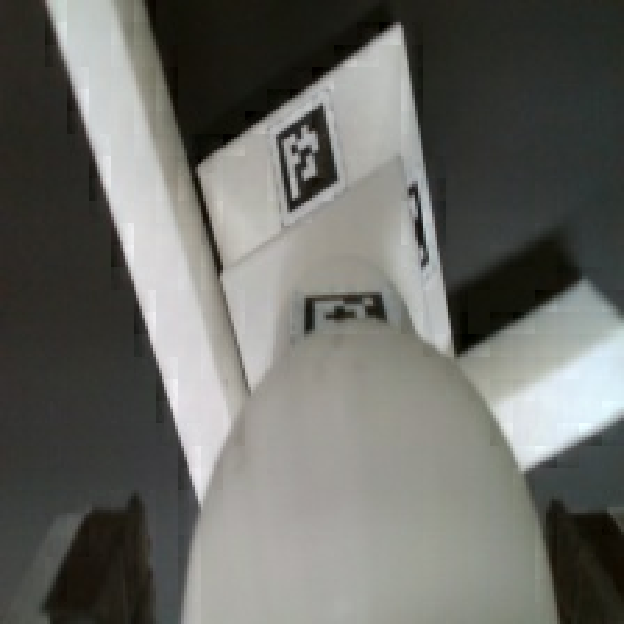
Query: Looking at this photo, what's the depth of the point at (176, 522)? (Unit: cm)
Result: 21.6
Query: Looking at this photo, what's the depth of the point at (605, 488)? (Unit: cm)
Result: 21.6
Query: Looking at this photo, what's the depth of the point at (229, 494)? (Unit: cm)
Result: 6.8
Query: Looking at this photo, what's the depth of the point at (527, 263)? (Unit: cm)
Result: 19.3
Query: Looking at this photo, what's the depth of the point at (285, 477)? (Unit: cm)
Result: 6.4
